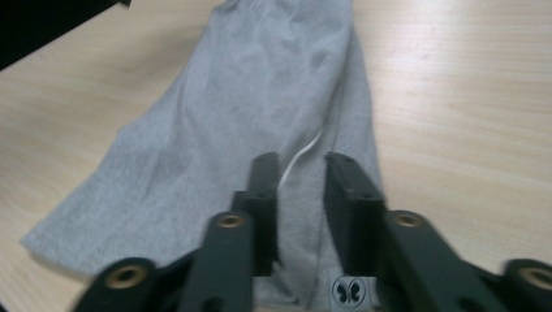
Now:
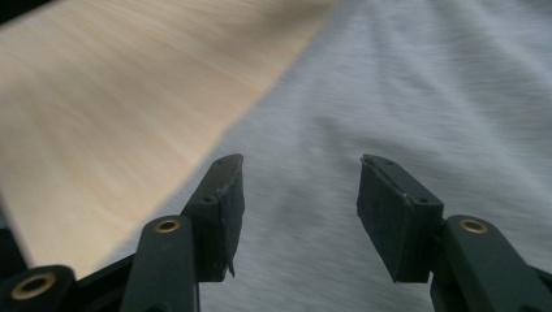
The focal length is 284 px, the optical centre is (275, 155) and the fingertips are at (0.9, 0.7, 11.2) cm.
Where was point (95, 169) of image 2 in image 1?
[19, 188]
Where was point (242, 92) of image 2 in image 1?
[131, 109]
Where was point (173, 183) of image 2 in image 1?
[82, 179]
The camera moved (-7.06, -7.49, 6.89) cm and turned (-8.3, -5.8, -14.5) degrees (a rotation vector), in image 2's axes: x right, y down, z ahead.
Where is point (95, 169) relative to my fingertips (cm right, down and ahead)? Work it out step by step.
Same point in image 1: (19, 188)
Lens distortion: small
With the camera's turn undone = (19, 188) rotated by (8.3, 5.8, 14.5) degrees = (70, 89)
Parallax in y = 89 - 169 = -80 px
Pixels from centre = 89 - 155 = -66 px
Depth = (focal length * move down - pixels from centre * move ahead) / parallax = (284 * (-7.49) - (-66) * 6.89) / (-80) = (-2127.16 - (-454.74)) / (-80) = -1672.42 / (-80) = 20.9 cm
Right of the camera = (x - centre x) * depth / focal length = (95 - 275) * 20.9 / 284 = -13.2 cm
Down from the camera = (y - centre y) * depth / focal length = (169 - 155) * 20.9 / 284 = 1.0 cm
From the fingertips = (right, down, depth) - fingertips = (-13.2, 1.0, 20.9) - (0.9, 0.7, 11.2) = (-14.1, 0.3, 9.7) cm
Between the fingers? no
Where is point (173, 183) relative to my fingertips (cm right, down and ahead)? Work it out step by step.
Same point in image 1: (82, 179)
Lens distortion: small
With the camera's turn undone = (82, 179) rotated by (8.3, 5.8, 14.5) degrees = (125, 95)
Parallax in y = 95 - 183 = -88 px
Pixels from centre = 95 - 155 = -60 px
Depth = (focal length * move down - pixels from centre * move ahead) / parallax = (284 * (-7.49) - (-60) * 6.89) / (-88) = (-2127.16 - (-413.4)) / (-88) = -1713.76 / (-88) = 19.5 cm
Right of the camera = (x - centre x) * depth / focal length = (173 - 275) * 19.5 / 284 = -7.0 cm
Down from the camera = (y - centre y) * depth / focal length = (183 - 155) * 19.5 / 284 = 1.9 cm
From the fingertips = (right, down, depth) - fingertips = (-7.0, 1.9, 19.5) - (0.9, 0.7, 11.2) = (-7.9, 1.2, 8.3) cm
Between the fingers? no
